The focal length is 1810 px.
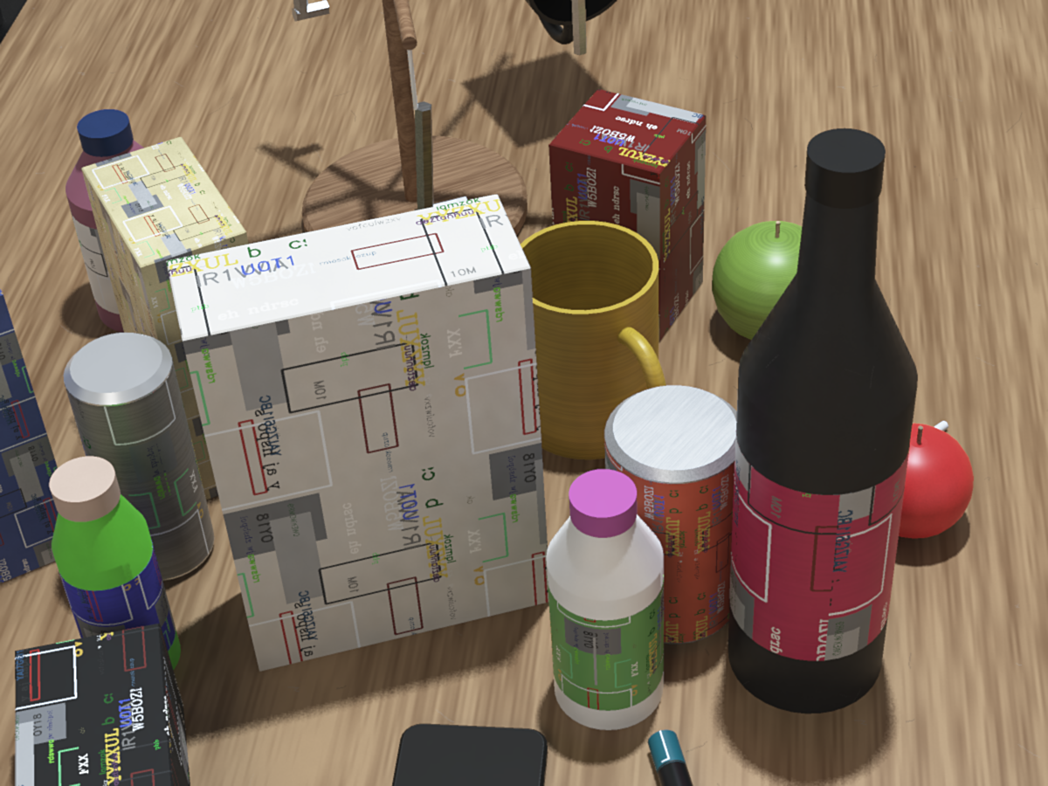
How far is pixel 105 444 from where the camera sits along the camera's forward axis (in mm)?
887

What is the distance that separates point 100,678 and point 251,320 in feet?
0.620

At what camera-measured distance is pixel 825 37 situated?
132.4cm

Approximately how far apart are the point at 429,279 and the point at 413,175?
390mm

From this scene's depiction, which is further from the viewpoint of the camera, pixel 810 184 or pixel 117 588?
pixel 117 588

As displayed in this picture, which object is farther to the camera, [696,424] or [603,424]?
[603,424]

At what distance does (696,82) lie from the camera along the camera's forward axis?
1.288 meters

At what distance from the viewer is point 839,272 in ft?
2.358

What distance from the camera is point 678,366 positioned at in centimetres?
106.3

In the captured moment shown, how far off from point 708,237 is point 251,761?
469 mm

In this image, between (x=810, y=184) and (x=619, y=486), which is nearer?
(x=810, y=184)

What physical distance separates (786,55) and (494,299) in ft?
1.939

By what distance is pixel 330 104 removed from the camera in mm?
1291

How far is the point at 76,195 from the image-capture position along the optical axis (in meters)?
1.055

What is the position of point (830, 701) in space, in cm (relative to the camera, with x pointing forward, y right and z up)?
(86.6, 14.7, -14.8)

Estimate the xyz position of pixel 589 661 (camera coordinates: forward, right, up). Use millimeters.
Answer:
(838, 31, -124)

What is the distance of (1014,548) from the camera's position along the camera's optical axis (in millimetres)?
944

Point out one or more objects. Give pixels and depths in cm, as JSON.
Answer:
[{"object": "bottle", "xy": [606, 606], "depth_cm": 81.0}]
